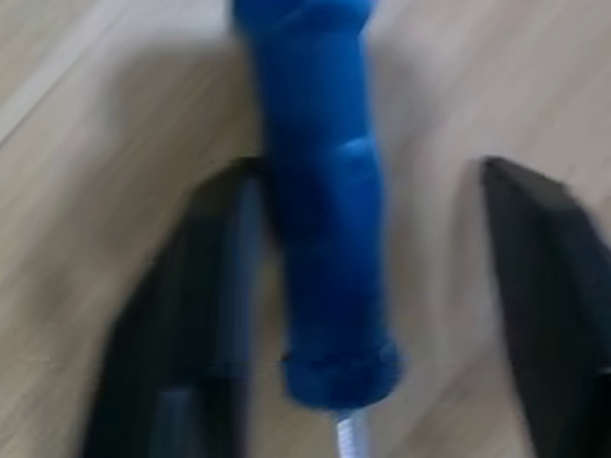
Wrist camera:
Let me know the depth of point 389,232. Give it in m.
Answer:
Around 0.137 metres.
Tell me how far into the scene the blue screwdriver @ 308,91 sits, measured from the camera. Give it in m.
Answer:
Around 0.115 metres.
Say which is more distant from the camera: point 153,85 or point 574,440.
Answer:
Point 153,85.
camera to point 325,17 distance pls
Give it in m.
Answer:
Around 0.112 metres.
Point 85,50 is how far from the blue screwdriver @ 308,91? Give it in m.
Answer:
Around 0.038 metres.
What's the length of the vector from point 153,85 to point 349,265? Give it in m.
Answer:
Around 0.042 metres.
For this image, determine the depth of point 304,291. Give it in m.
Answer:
Around 0.122 metres.
